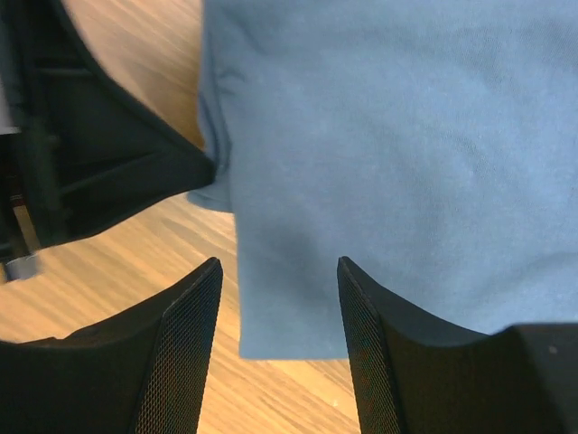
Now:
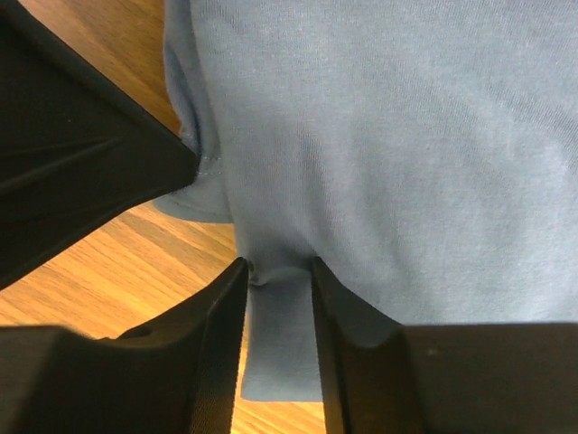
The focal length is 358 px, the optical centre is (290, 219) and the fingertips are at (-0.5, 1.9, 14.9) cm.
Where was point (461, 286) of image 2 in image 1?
[401, 261]
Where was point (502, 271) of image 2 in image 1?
[431, 249]
